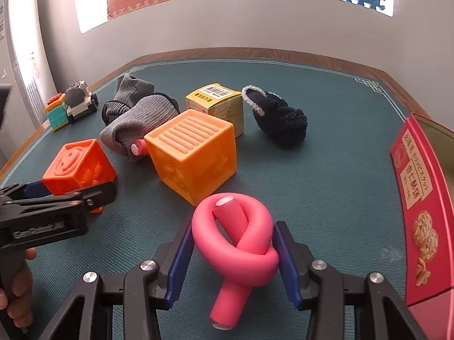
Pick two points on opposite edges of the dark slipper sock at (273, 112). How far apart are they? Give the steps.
Physical size ≈ 8.5 cm
Endpoints: (245, 86), (303, 141)
Apparent size = √((303 - 245)² + (141 - 86)²) = 80 px
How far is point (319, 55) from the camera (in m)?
0.568
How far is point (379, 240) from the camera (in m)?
0.131
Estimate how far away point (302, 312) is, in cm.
10.4
